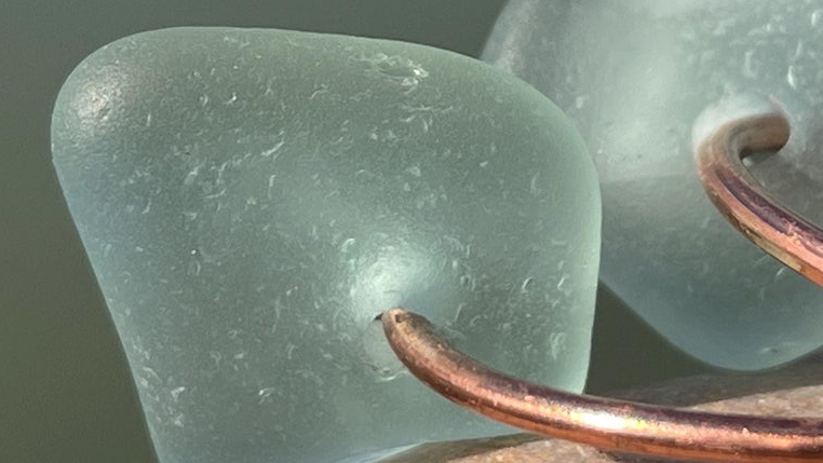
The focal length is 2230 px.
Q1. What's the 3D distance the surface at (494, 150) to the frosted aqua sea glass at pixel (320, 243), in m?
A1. Roughly 0.006 m.

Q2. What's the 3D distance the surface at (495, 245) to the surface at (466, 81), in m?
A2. Roughly 0.005 m.

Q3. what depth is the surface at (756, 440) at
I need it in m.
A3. 0.059 m.

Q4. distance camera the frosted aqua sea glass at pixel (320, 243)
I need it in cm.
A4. About 6.3 cm from the camera.

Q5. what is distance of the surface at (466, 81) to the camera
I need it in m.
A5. The surface at (466, 81) sits about 0.064 m away.

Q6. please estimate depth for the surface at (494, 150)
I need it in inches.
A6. I'd say 2.5 in.

